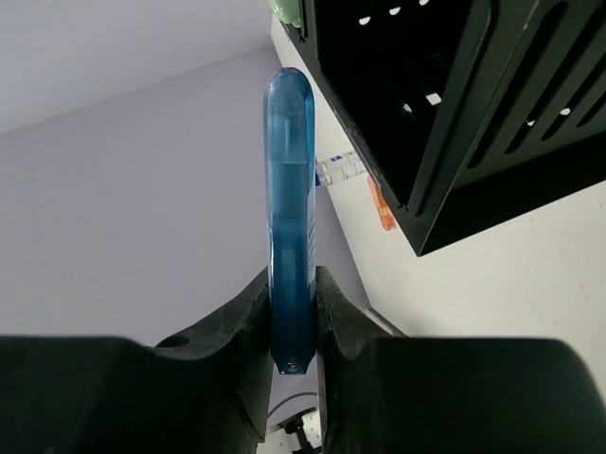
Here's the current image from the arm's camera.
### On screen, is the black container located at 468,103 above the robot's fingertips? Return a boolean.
True.

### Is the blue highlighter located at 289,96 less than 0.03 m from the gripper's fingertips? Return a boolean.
false

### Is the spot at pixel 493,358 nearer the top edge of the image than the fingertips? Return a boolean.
False.

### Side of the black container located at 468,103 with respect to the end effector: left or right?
Easy: right.

